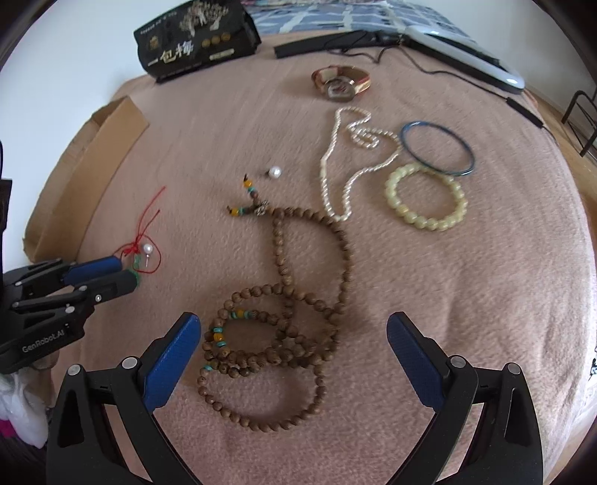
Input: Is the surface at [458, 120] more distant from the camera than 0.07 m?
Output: Yes
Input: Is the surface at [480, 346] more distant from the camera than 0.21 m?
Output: No
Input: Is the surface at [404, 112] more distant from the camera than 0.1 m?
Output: Yes
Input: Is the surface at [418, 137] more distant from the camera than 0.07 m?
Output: Yes
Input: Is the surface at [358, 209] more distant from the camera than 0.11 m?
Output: Yes
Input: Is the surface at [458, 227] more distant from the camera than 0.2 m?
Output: No
